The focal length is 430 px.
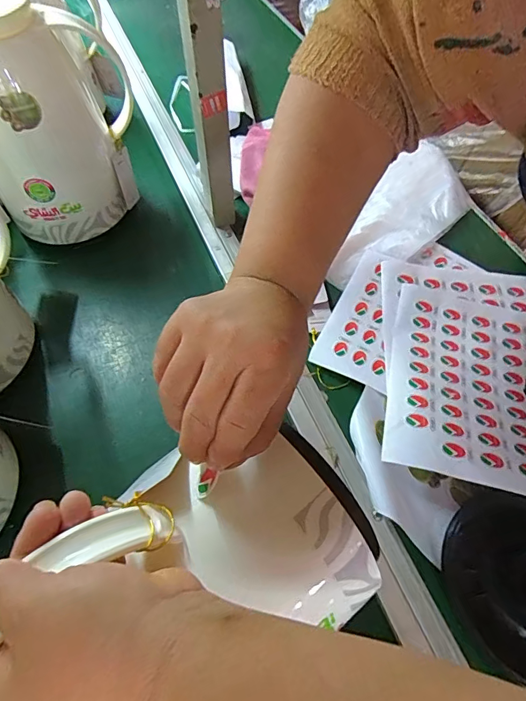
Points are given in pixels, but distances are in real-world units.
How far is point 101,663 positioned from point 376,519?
288mm

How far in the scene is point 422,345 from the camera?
0.476 m

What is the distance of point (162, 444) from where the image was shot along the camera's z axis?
0.429 metres

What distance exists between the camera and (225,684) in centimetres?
14.8

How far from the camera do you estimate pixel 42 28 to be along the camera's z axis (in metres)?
0.408

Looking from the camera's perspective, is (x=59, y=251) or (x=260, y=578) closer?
(x=260, y=578)

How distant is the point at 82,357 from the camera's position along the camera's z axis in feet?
1.594

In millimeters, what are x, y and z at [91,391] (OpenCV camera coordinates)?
(-187, 44, 464)

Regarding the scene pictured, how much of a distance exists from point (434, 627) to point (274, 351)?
0.278 metres

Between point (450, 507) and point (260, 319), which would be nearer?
point (260, 319)

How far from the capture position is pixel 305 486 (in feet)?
0.833

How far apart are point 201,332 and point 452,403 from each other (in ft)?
1.014

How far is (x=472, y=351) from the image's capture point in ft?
1.562

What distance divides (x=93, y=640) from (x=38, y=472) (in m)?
0.355

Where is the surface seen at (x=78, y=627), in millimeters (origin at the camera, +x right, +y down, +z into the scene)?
(-67, 100, 156)

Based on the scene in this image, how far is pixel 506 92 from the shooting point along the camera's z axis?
25.2cm

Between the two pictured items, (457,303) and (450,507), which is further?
(457,303)

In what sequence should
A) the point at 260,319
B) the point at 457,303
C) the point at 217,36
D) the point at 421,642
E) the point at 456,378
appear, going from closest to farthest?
the point at 260,319 < the point at 421,642 < the point at 217,36 < the point at 456,378 < the point at 457,303

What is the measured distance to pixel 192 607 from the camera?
0.571 ft

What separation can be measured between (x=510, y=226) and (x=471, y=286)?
255mm

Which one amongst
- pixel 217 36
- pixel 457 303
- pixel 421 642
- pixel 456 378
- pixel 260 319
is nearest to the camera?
pixel 260 319

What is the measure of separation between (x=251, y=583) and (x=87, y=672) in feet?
0.328

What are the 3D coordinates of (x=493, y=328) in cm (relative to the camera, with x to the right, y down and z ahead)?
(26.3, -2.6, 49.4)
